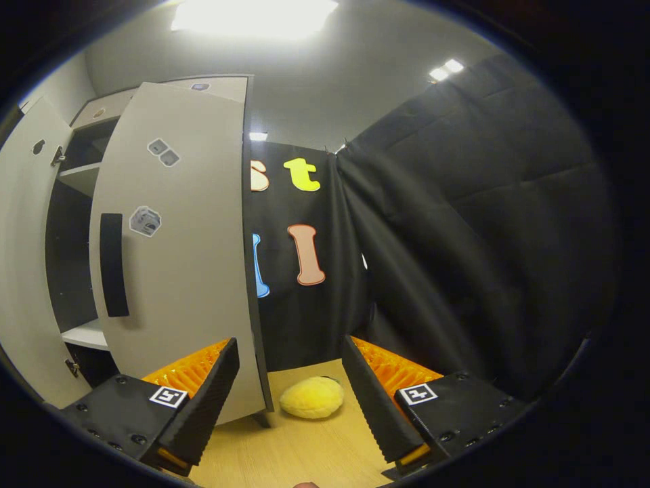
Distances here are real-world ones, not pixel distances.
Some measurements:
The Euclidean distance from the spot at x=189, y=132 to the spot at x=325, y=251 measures 858 millimeters.
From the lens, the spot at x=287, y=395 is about 462 millimeters away.
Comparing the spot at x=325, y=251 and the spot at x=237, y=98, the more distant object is the spot at x=325, y=251.
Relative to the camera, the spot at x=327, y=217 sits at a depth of 1164 millimeters.
